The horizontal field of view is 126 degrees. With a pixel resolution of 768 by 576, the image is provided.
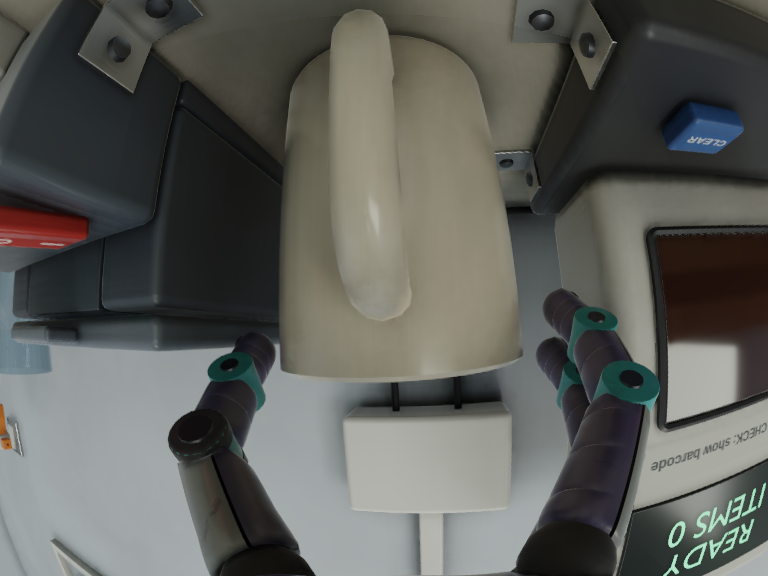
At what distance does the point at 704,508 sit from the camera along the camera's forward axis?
92 mm

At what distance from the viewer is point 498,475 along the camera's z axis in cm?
22.7

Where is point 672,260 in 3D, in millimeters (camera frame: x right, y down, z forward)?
(122, -12, 112)

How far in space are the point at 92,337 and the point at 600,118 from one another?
196 millimetres

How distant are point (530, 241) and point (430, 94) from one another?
225 millimetres

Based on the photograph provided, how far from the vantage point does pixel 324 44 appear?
9.7cm

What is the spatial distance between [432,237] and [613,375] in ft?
0.175

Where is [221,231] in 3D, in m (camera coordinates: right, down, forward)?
(-0.064, -0.022, 0.125)

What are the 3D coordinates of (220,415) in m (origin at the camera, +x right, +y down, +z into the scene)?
(-0.041, 0.032, 0.077)

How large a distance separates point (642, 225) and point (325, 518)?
0.349 metres

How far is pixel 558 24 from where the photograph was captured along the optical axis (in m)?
0.081

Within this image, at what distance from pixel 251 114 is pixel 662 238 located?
185mm

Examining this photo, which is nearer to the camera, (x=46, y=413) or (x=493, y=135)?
(x=493, y=135)

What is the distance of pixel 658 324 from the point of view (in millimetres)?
110

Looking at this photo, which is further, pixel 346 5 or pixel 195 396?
pixel 195 396

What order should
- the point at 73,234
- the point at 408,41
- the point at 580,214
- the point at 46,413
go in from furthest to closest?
the point at 46,413, the point at 580,214, the point at 408,41, the point at 73,234

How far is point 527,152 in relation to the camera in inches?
6.86

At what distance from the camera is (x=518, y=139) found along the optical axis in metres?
0.164

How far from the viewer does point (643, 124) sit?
0.300 ft

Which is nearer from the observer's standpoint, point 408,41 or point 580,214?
point 408,41

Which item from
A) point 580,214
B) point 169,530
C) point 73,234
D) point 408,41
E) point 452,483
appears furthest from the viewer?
point 169,530

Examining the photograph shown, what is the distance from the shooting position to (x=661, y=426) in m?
0.104

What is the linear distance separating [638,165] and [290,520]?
1.324 feet
